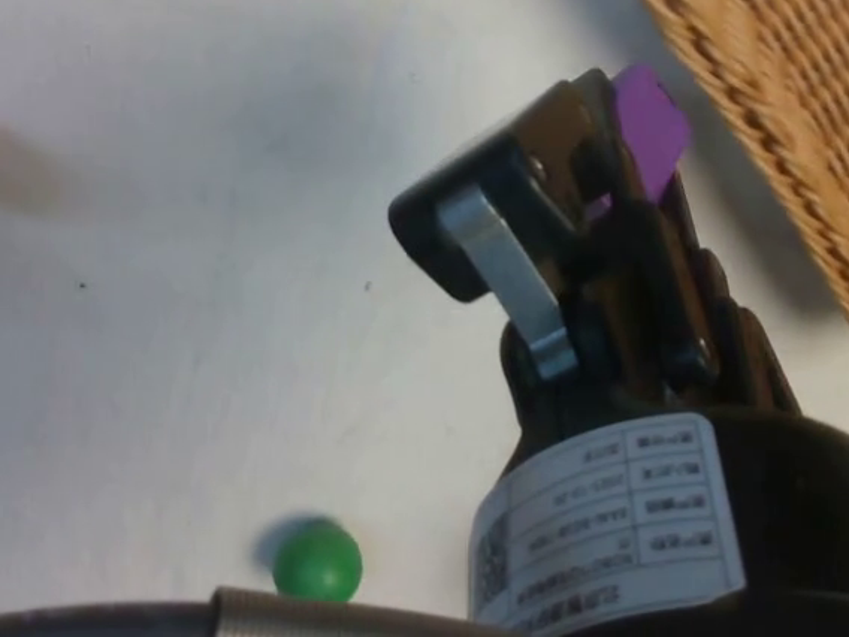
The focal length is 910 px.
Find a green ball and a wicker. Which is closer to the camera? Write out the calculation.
Green ball: at (317, 565), depth ≈ 44.3 cm
Wicker: at (812, 24), depth ≈ 36.5 cm
Depths: 36.5 < 44.3
Closer to the camera: wicker
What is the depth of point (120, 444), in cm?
41.4
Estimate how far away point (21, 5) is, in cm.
31.0
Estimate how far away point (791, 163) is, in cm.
34.0
